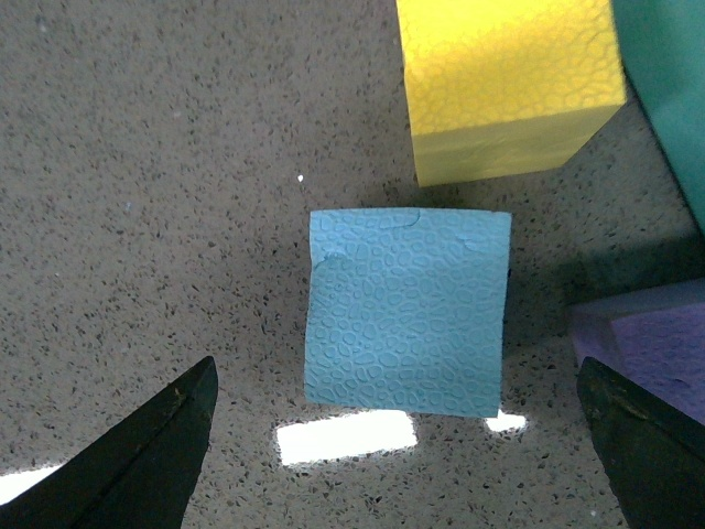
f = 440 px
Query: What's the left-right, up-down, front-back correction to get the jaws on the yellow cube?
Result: 3.4 centimeters right, then 5.5 centimeters up, then 4.8 centimeters forward
